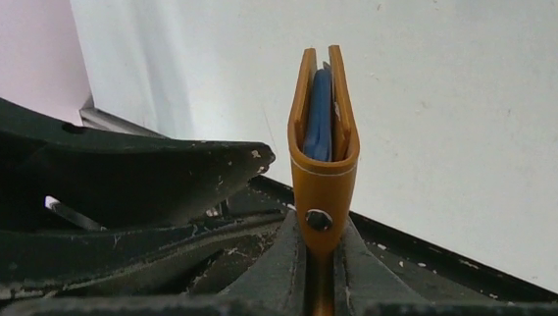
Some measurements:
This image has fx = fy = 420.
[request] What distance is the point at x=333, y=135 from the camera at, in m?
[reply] 0.110m
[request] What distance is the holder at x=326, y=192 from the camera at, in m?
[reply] 0.097m
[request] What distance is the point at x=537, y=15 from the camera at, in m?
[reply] 0.204m
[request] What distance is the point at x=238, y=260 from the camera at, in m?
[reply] 0.155m
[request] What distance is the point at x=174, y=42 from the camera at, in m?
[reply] 0.472m
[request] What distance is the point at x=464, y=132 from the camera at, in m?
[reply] 0.251m
